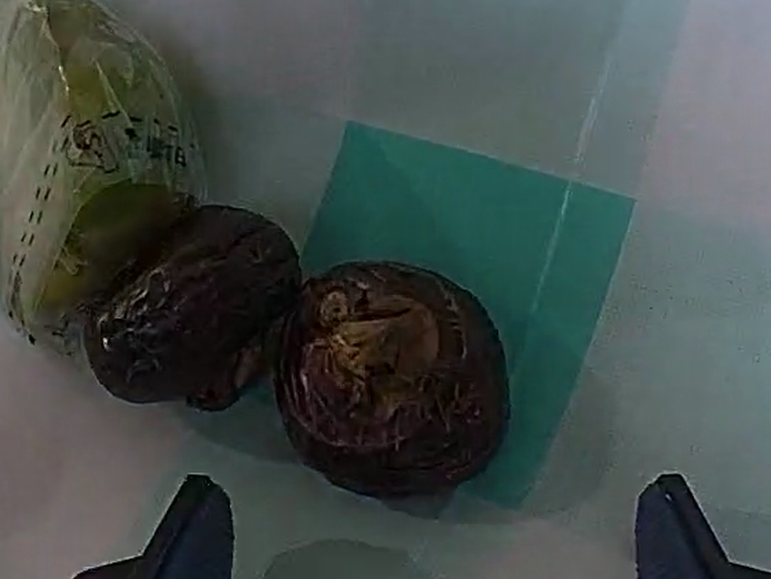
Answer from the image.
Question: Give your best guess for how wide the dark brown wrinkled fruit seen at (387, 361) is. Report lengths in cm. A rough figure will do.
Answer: 3 centimetres.

